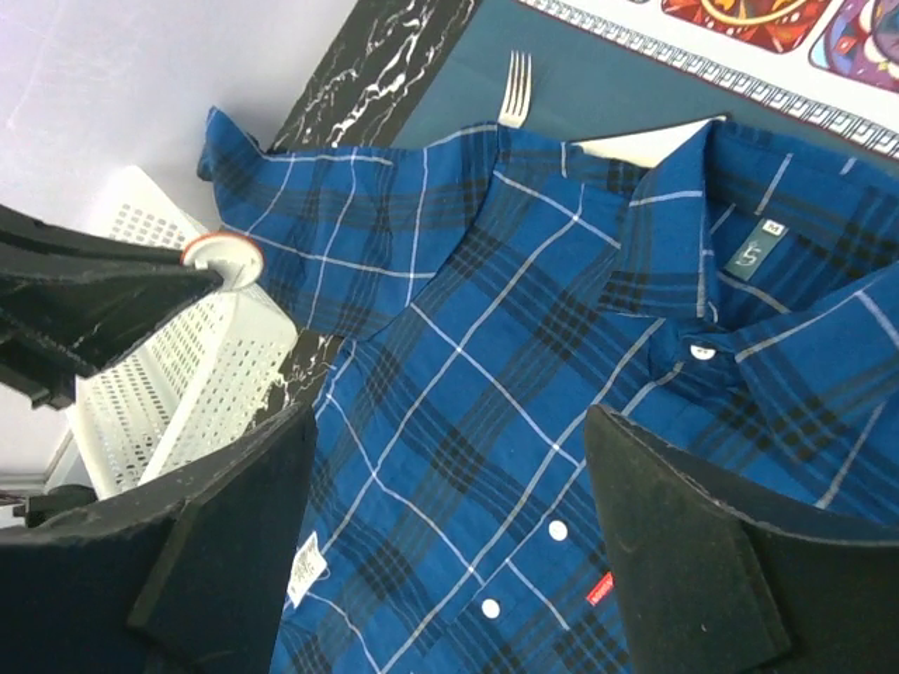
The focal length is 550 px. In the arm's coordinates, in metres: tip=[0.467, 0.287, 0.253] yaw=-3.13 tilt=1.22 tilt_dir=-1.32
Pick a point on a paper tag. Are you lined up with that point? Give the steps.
Paper tag: pixel (769, 232)
Spot straight below the gripper: (650, 459)
Offset right in the picture ≈ 0.078 m
Offset up in the picture ≈ 0.125 m
Picture right, in the arm's axes = (cos(yaw), sin(yaw)) = (cos(-3.13), sin(-3.13)) = (-1.000, -0.012)
Picture up, in the arm's axes = (-sin(yaw), cos(yaw)) = (0.012, -1.000)
Move = offset right × picture right + offset up × picture up = 0.078 × (-1.000, -0.012) + 0.125 × (0.012, -1.000) = (-0.076, -0.126) m
New position = tip + move = (0.467, 0.287) + (-0.076, -0.126) = (0.391, 0.161) m
Length of the move = √((-0.076)² + (-0.126)²) = 0.147 m
Lined up (within 0.02 m)? 0.147 ≥ 0.02, so no
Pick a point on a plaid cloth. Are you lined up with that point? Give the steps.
Plaid cloth: pixel (510, 280)
Spot straight below the gripper: (650, 459)
Offset right in the picture ≈ -0.085 m
Offset up in the picture ≈ 0.130 m
Picture right, in the arm's axes = (cos(yaw), sin(yaw)) = (cos(-3.13), sin(-3.13)) = (-1.000, -0.012)
Picture up, in the arm's axes = (-sin(yaw), cos(yaw)) = (0.012, -1.000)
Move = offset right × picture right + offset up × picture up = -0.085 × (-1.000, -0.012) + 0.130 × (0.012, -1.000) = (0.087, -0.129) m
New position = tip + move = (0.467, 0.287) + (0.087, -0.129) = (0.554, 0.158) m
Length of the move = √(0.087² + (-0.129)²) = 0.156 m
Lined up (within 0.02 m)? 0.156 ≥ 0.02, so no
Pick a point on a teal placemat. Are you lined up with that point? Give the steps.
Teal placemat: pixel (597, 90)
Spot straight below the gripper: (650, 459)
Offset right in the picture ≈ -0.015 m
Offset up in the picture ≈ 0.274 m
Picture right, in the arm's axes = (cos(yaw), sin(yaw)) = (cos(-3.13), sin(-3.13)) = (-1.000, -0.012)
Picture up, in the arm's axes = (-sin(yaw), cos(yaw)) = (0.012, -1.000)
Move = offset right × picture right + offset up × picture up = -0.015 × (-1.000, -0.012) + 0.274 × (0.012, -1.000) = (0.018, -0.274) m
New position = tip + move = (0.467, 0.287) + (0.018, -0.274) = (0.485, 0.013) m
Length of the move = √(0.018² + (-0.274)²) = 0.275 m
Lined up (within 0.02 m)? 0.275 ≥ 0.02, so no
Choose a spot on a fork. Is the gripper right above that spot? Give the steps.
Fork: pixel (516, 104)
Spot straight below the gripper: (650, 459)
Offset right in the picture ≈ -0.082 m
Offset up in the picture ≈ 0.290 m
Picture right, in the arm's axes = (cos(yaw), sin(yaw)) = (cos(-3.13), sin(-3.13)) = (-1.000, -0.012)
Picture up, in the arm's axes = (-sin(yaw), cos(yaw)) = (0.012, -1.000)
Move = offset right × picture right + offset up × picture up = -0.082 × (-1.000, -0.012) + 0.290 × (0.012, -1.000) = (0.085, -0.289) m
New position = tip + move = (0.467, 0.287) + (0.085, -0.289) = (0.552, -0.002) m
Length of the move = √(0.085² + (-0.289)²) = 0.301 m
Lined up (within 0.02 m)? 0.301 ≥ 0.02, so no
